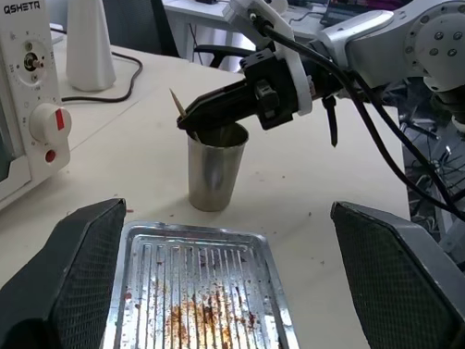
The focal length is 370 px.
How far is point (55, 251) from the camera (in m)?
0.069
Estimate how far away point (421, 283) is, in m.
0.064
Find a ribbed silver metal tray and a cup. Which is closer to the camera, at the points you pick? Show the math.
Ribbed silver metal tray: pixel (200, 338), depth: about 25.8 cm
Cup: pixel (216, 150), depth: about 33.3 cm
Comparison: 25.8 < 33.3
Answer: ribbed silver metal tray
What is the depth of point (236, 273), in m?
0.307
